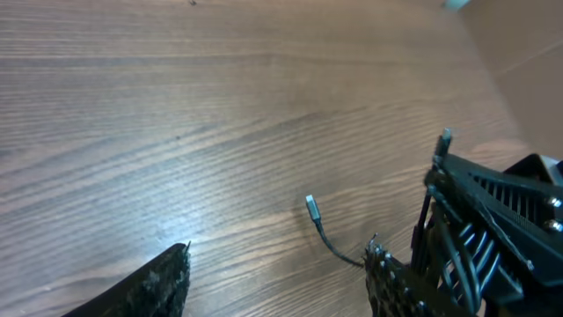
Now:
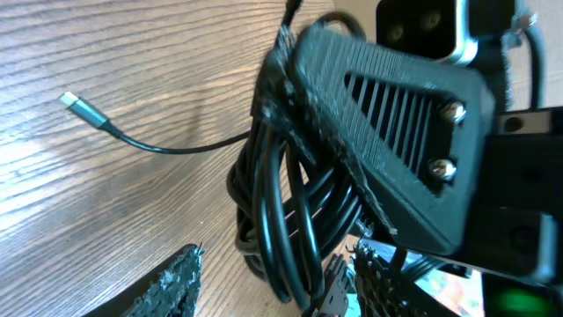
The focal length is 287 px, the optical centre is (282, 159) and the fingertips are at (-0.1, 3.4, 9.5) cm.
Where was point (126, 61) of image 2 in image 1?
[331, 165]
